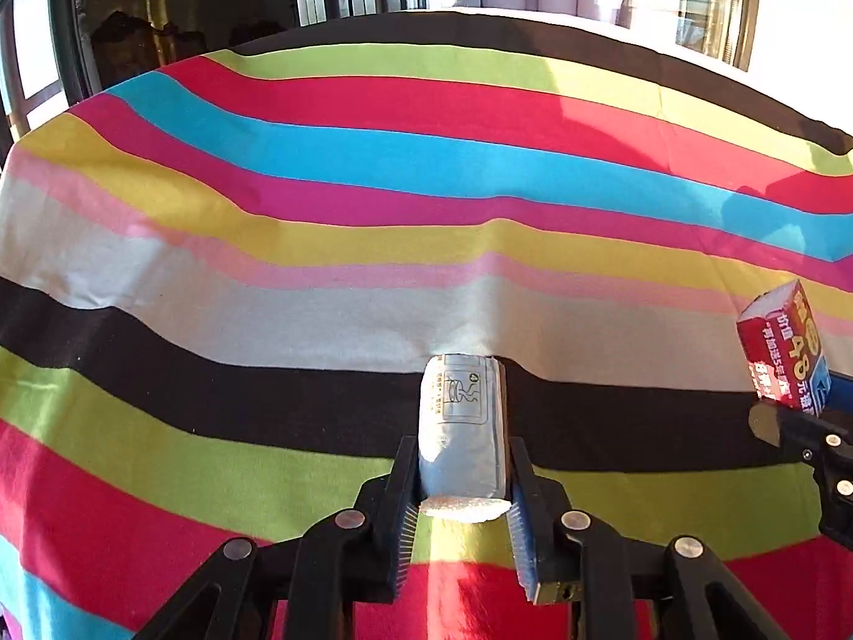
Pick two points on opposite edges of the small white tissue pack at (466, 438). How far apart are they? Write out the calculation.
Physical span ≈ 2.5 cm
Edge pixels: (418, 440), (507, 437)
Span in pixels = √((507 - 418)² + (440 - 437)²) = 89 px
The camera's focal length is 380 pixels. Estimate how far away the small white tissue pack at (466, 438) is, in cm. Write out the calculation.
Distance from the camera = focal length × physical span / span in pixels = 380 × 2.5 / 89 = 10.7 cm
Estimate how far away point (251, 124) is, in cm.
26.2
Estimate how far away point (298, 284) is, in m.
0.219
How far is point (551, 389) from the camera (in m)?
0.169
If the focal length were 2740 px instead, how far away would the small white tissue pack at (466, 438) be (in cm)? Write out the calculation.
Distance from the camera = focal length × physical span / span in pixels = 2740 × 2.5 / 89 = 77.0 cm
